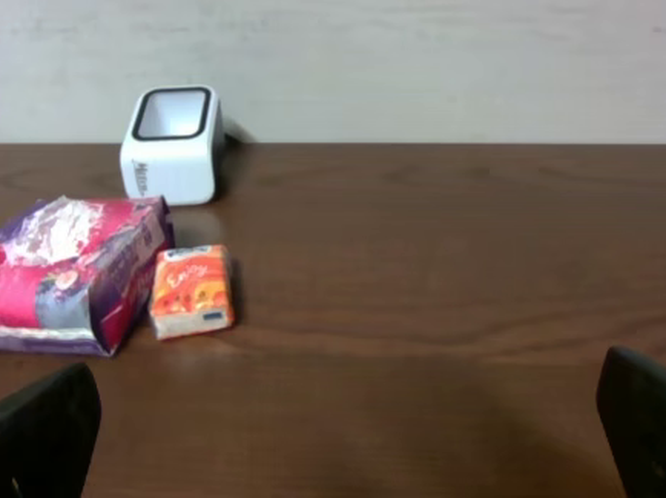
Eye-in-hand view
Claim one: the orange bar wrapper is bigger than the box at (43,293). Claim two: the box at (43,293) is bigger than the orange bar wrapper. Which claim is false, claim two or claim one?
claim one
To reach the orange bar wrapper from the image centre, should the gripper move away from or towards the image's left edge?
towards
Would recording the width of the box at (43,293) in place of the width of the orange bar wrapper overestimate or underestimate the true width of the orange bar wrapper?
overestimate
